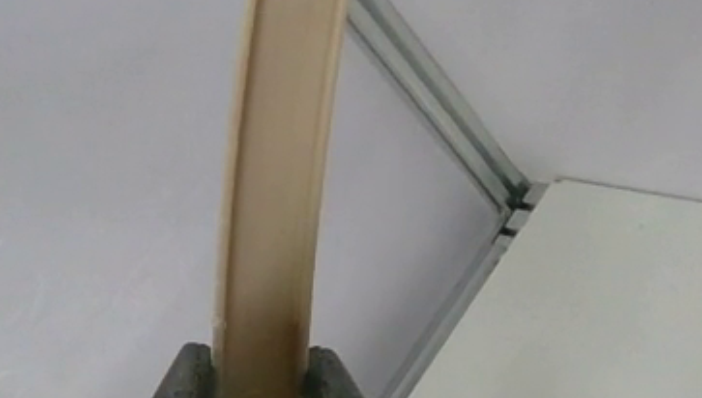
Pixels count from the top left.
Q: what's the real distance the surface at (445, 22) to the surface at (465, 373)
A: 10.8 in.
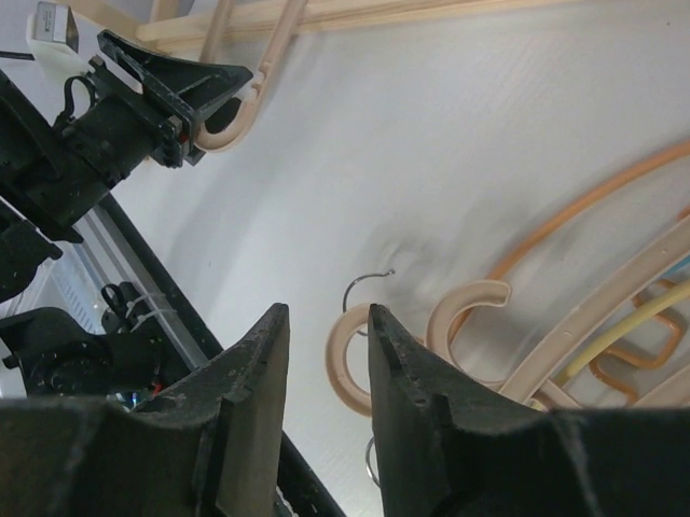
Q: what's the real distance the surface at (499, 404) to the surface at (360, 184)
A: 12.9 in.
